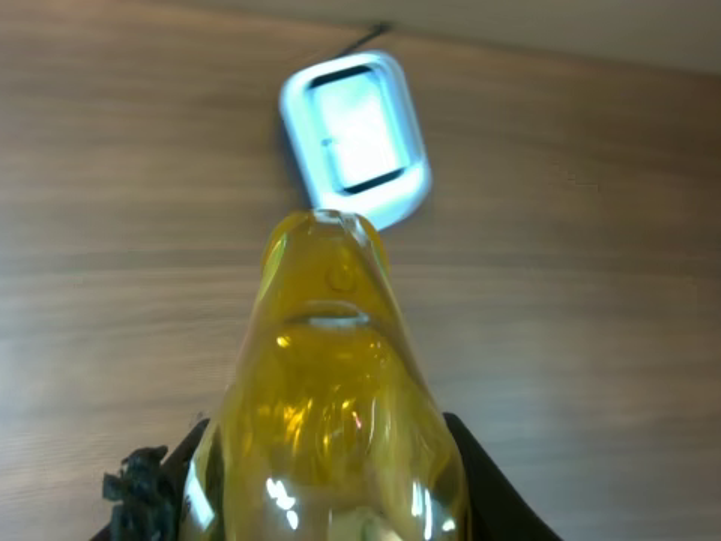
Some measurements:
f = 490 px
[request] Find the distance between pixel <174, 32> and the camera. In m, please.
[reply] 0.401 meters.
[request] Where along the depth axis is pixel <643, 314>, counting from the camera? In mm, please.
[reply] 492 millimeters.
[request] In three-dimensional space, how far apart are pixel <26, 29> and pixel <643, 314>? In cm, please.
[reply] 59.9 centimeters.
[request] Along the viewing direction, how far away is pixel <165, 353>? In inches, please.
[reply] 13.5 inches.
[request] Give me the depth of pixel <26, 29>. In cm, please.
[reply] 36.1 centimeters.
